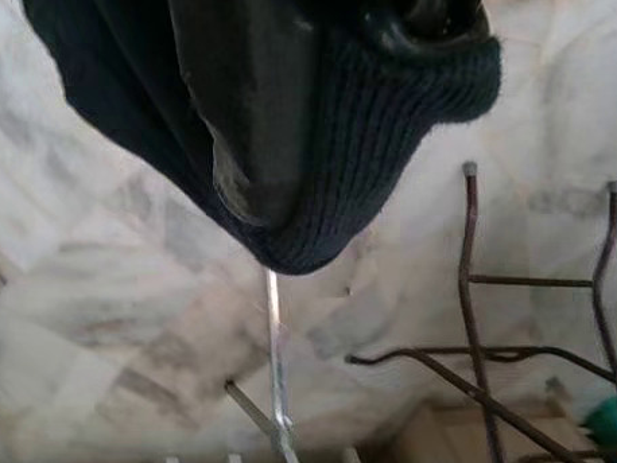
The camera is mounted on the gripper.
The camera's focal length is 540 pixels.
(1) How much distance lies between the spot at (434, 207) and the spot at (470, 147), point to point?
[1] 3.1 centimetres
[2] 14.0 centimetres
[3] 29.8 centimetres
[4] 6.5 centimetres
Solution: 2
(2) Any idea how far the spot at (400, 237) is from the spot at (547, 46)?
[1] 79.4 centimetres
[2] 43.5 centimetres
Solution: 2
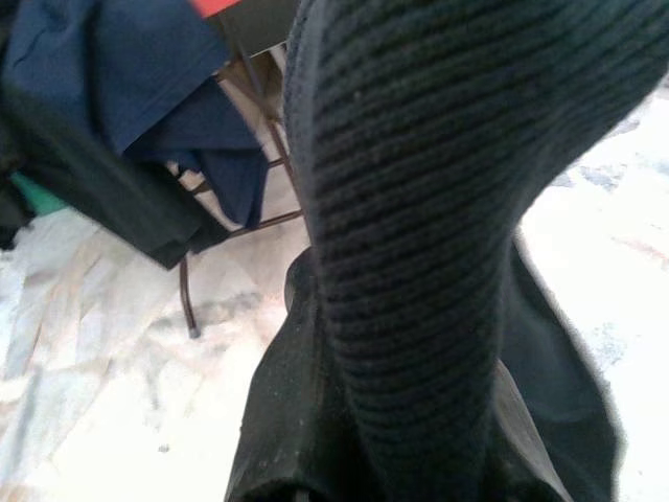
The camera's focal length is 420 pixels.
(3) How much distance lies between the spot at (82, 66) and the spot at (639, 98), point to point?
[1] 23.1 centimetres
[2] 43.9 centimetres
Solution: 2
(4) Any idea how far the spot at (153, 356) is from the spot at (112, 389)?
[1] 13.4 centimetres
[2] 19.3 centimetres
[3] 27.9 centimetres
Solution: 1
